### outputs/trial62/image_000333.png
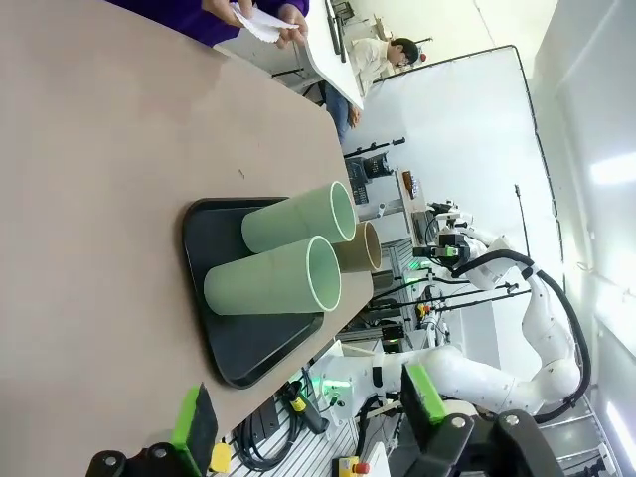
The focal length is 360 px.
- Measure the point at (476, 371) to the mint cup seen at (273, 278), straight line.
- 26.2 inches.
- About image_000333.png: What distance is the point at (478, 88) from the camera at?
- 116.8 inches.
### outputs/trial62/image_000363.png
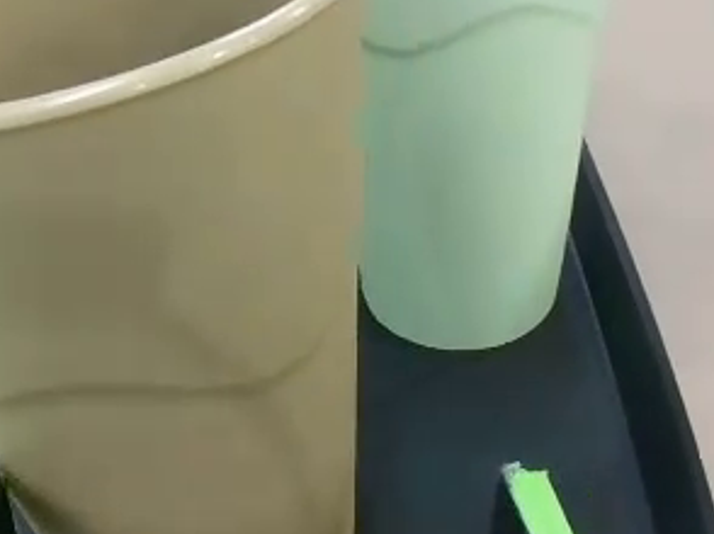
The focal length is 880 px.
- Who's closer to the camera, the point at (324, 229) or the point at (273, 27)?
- The point at (273, 27).
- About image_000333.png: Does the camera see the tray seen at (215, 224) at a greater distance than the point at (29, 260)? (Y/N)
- Y.
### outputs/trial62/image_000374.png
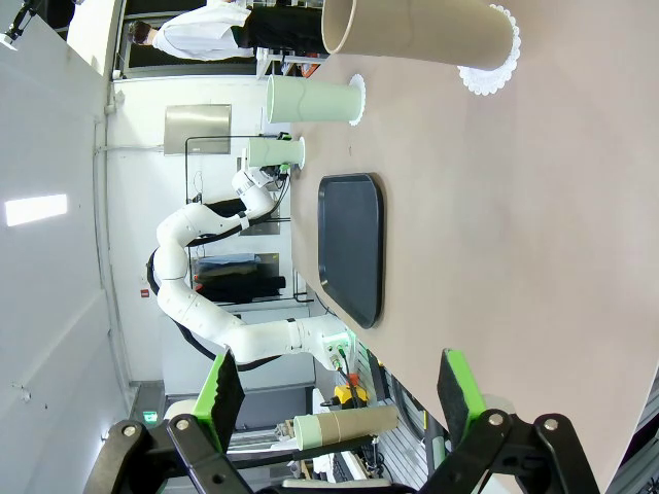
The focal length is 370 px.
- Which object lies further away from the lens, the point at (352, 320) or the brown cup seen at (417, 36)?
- The point at (352, 320).
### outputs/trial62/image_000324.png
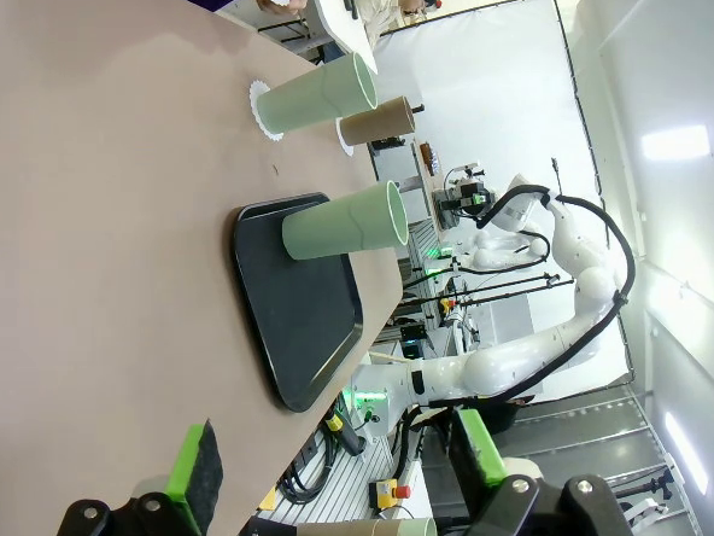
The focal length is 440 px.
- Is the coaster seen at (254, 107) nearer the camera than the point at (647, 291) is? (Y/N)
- Y.
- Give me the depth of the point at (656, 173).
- 116.5 inches.
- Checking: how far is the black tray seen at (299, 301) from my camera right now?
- 23.7 inches.
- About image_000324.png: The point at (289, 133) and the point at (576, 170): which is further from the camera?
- The point at (576, 170).
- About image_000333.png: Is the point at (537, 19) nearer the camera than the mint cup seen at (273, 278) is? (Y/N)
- N.
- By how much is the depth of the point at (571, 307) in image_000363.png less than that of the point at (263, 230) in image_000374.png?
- 163.5 inches.
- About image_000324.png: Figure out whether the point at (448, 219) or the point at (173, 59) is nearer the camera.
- The point at (173, 59).
